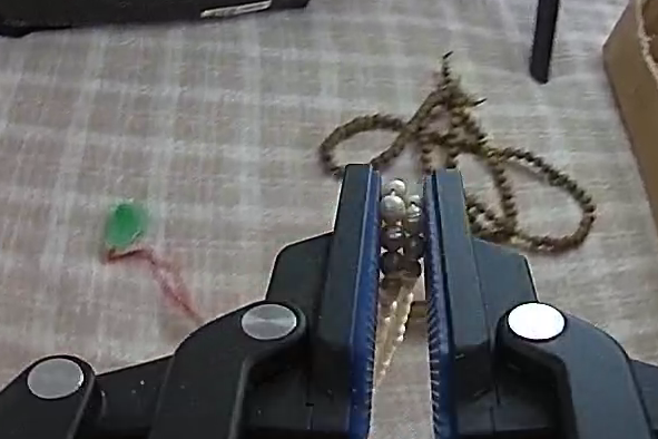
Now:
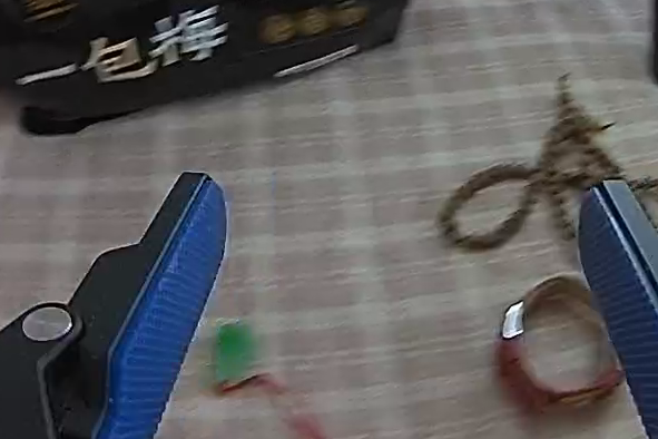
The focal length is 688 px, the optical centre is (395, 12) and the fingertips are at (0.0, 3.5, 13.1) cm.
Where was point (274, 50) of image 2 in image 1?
out of view
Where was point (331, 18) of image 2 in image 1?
out of view
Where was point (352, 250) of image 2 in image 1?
[240, 161]
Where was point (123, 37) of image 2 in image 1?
out of view
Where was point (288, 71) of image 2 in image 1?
[210, 13]
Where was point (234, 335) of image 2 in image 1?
[127, 214]
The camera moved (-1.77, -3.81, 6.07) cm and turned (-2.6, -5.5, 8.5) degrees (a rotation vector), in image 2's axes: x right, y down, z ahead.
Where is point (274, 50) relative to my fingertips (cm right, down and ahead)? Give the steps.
In image 1: out of view, so can't triangulate
Estimated depth ≈ 37.4 cm
Right of the camera = (x − centre x) × depth ÷ focal length = (274 − 395) × 37.4 ÷ 688 = -6.6 cm
Down from the camera = (y − centre y) × depth ÷ focal length = (50 − 12) × 37.4 ÷ 688 = 2.1 cm
Offset = (right, down, depth) − fingertips = (-6.6, 2.1, 37.4) − (0.0, 3.5, 13.1) = (-6.6, -1.4, 24.3) cm
If I closed now, would that point be between the fingertips? no
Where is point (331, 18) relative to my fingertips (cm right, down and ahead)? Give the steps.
In image 1: out of view, so can't triangulate
Estimated depth ≈ 37.4 cm
Right of the camera = (x − centre x) × depth ÷ focal length = (331 − 395) × 37.4 ÷ 688 = -3.5 cm
Down from the camera = (y − centre y) × depth ÷ focal length = (18 − 12) × 37.4 ÷ 688 = 0.3 cm
Offset = (right, down, depth) − fingertips = (-3.5, 0.3, 37.4) − (0.0, 3.5, 13.1) = (-3.5, -3.2, 24.3) cm
If I closed now, would that point be between the fingertips? no
